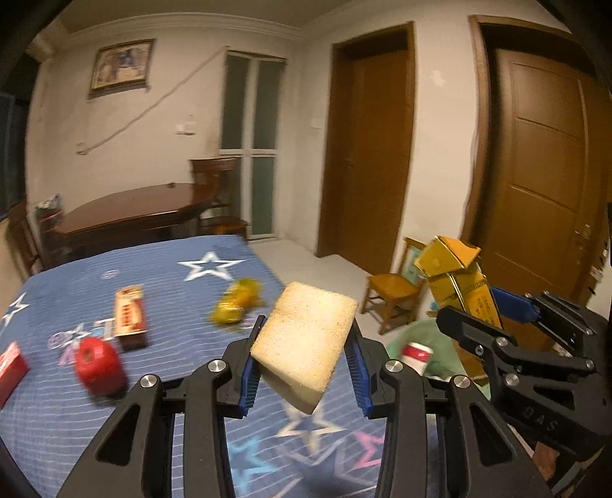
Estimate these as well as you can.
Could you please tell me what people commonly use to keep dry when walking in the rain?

An umbrella or raincoat

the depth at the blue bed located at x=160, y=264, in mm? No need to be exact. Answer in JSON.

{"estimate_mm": 494}

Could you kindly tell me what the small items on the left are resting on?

They are resting on a blue striped cloth with a star pattern.

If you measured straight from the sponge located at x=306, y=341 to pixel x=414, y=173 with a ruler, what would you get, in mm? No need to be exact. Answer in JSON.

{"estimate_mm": 1461}

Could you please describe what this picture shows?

A black gripper holds a pale sponge-like block over a blue star-patterned cloth with several small items on it, in a room with wooden doors and a dark table.

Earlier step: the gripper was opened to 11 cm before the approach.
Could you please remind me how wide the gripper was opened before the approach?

11 cm

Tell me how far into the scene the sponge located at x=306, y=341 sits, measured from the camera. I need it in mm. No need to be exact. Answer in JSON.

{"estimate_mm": 85}

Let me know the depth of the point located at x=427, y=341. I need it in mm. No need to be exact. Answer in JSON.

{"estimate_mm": 404}

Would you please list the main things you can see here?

Grippers, pale block, red round object, small boxes, yellow packet, table, chairs, doors

